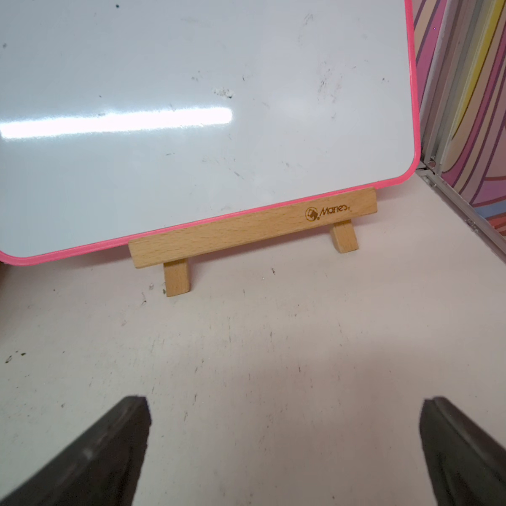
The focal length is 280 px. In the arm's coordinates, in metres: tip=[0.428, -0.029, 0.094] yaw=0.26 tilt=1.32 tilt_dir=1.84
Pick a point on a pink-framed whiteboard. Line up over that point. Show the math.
Pink-framed whiteboard: at (161, 122)
Spot straight below the gripper: (294, 484)
Gap right in the picture ≈ -0.093 m
Gap up in the picture ≈ 0.175 m
Picture right, in the arm's axes = (cos(yaw), sin(yaw)) = (cos(0.26), sin(0.26)) = (0.966, 0.257)
Picture up, in the arm's axes = (-sin(yaw), cos(yaw)) = (-0.257, 0.966)
Move = gap right × picture right + gap up × picture up = -0.093 × (0.966, 0.257) + 0.175 × (-0.257, 0.966) = (-0.135, 0.145) m
New position = tip + move = (0.428, -0.029) + (-0.135, 0.145) = (0.293, 0.116) m
Length of the move = √((-0.135)² + 0.145²) = 0.198 m
Lined up to begin with (within 0.02 m)? 0.198 ≥ 0.02, so no
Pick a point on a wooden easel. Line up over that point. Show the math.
Wooden easel: at (249, 233)
Spot straight below the gripper: (294, 484)
Gap right in the picture ≈ -0.035 m
Gap up in the picture ≈ 0.148 m
Picture right, in the arm's axes = (cos(yaw), sin(yaw)) = (cos(0.26), sin(0.26)) = (0.966, 0.257)
Picture up, in the arm's axes = (-sin(yaw), cos(yaw)) = (-0.257, 0.966)
Move = gap right × picture right + gap up × picture up = -0.035 × (0.966, 0.257) + 0.148 × (-0.257, 0.966) = (-0.072, 0.134) m
New position = tip + move = (0.428, -0.029) + (-0.072, 0.134) = (0.356, 0.105) m
Length of the move = √((-0.072)² + 0.134²) = 0.152 m
Lined up to begin with (within 0.02 m)? 0.152 ≥ 0.02, so no
